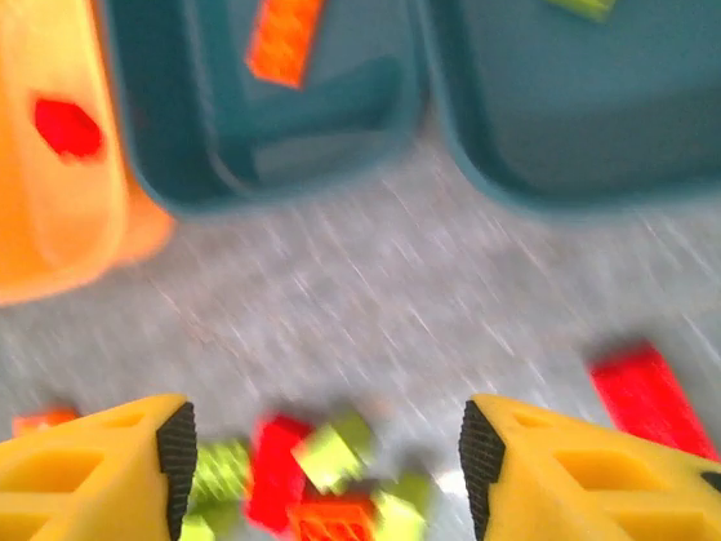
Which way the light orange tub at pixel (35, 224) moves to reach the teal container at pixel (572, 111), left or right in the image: right.
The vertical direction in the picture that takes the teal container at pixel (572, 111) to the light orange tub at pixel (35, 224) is down.
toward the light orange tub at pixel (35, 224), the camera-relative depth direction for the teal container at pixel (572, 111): farther
